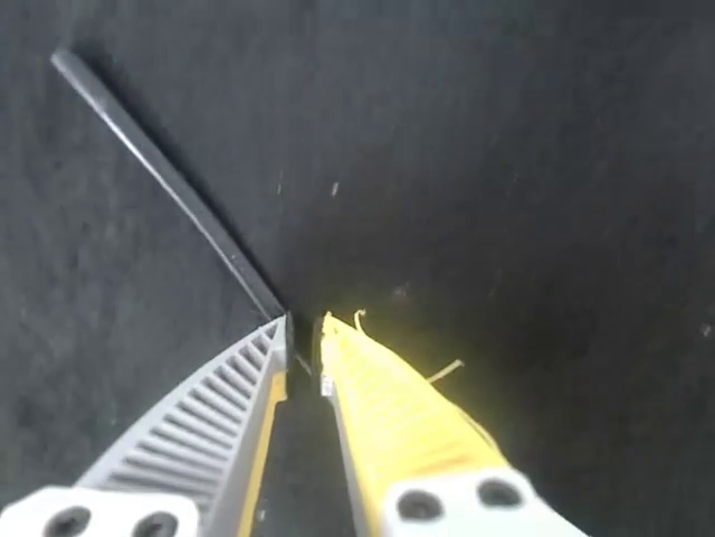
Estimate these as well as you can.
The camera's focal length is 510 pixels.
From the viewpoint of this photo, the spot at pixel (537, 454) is 0.147 m away.
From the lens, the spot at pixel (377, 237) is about 0.130 m away.
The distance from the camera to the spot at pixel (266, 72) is 0.119 m.
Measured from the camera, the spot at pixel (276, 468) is 0.148 m away.
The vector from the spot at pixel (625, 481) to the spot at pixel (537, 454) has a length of 0.028 m.
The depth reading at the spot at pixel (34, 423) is 0.149 m.
